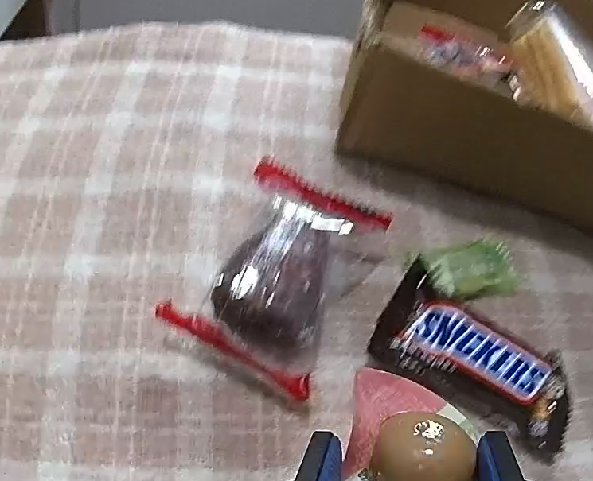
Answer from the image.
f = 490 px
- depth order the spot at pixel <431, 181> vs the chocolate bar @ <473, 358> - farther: spot at pixel <431, 181>
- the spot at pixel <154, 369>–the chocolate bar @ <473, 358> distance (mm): 108
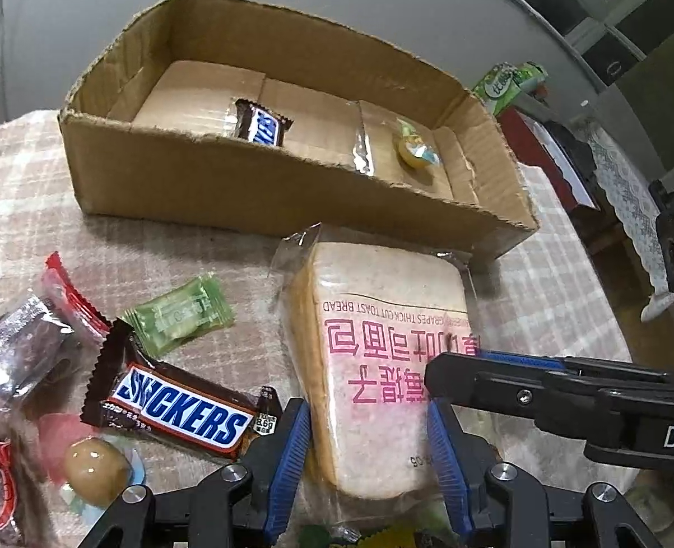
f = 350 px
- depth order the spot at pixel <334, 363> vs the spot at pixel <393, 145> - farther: spot at pixel <393, 145>
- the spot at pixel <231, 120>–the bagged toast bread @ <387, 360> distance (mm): 176
